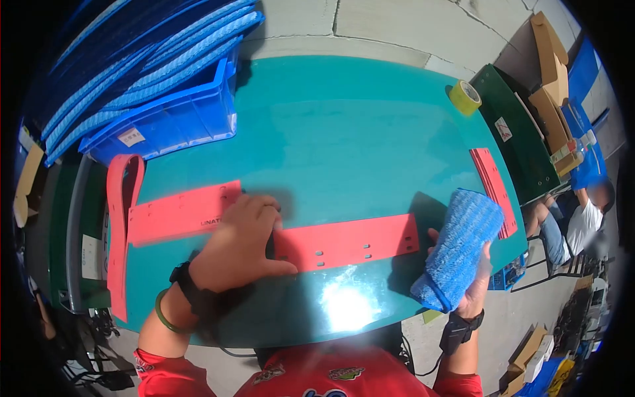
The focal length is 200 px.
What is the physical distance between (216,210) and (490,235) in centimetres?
37.2

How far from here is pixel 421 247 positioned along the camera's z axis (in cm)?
30.0

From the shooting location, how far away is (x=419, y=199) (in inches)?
12.91

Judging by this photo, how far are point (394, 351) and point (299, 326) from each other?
0.32 metres

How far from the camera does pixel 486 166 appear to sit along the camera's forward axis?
1.181 feet

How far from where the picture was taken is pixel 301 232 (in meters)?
0.28

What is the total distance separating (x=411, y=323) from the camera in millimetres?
923

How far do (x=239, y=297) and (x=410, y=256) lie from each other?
0.873ft

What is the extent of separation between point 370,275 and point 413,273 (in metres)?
0.08

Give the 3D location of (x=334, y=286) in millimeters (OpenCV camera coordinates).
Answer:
(16, 121, 270)

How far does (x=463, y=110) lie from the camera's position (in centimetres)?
44.7

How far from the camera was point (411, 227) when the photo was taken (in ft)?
1.00

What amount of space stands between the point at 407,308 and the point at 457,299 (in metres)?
0.10

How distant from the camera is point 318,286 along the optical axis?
0.27m

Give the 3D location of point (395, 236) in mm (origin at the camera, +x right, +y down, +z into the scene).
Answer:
(111, 55, 295)

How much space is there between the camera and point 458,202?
0.750 ft

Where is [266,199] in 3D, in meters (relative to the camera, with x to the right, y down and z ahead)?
(-0.074, -0.001, 0.259)

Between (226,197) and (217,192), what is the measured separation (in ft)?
0.05
